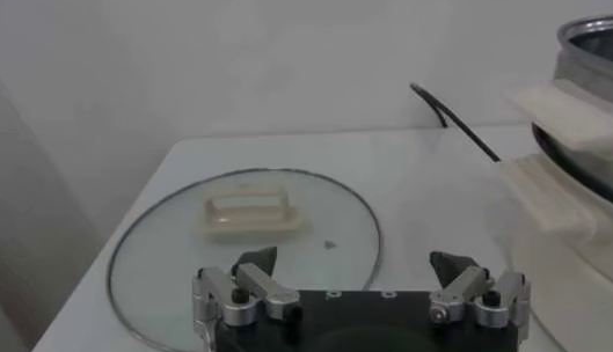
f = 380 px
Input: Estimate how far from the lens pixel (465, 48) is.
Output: 566 mm from the camera.
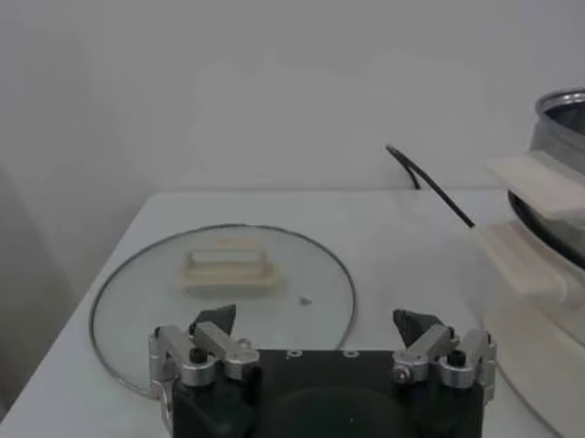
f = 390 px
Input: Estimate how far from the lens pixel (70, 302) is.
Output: 772 mm from the camera.
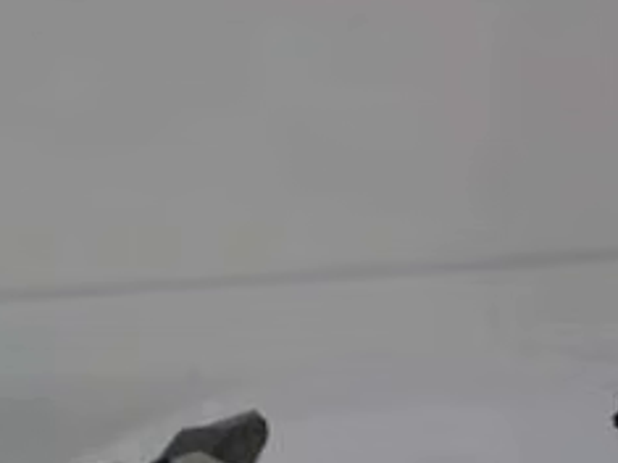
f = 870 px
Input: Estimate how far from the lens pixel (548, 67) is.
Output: 582 mm from the camera.
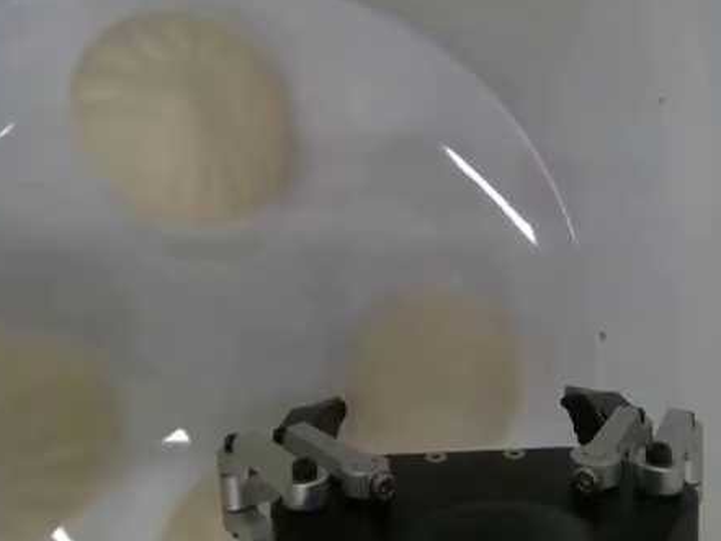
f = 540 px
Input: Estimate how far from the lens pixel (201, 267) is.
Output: 239 mm from the camera.
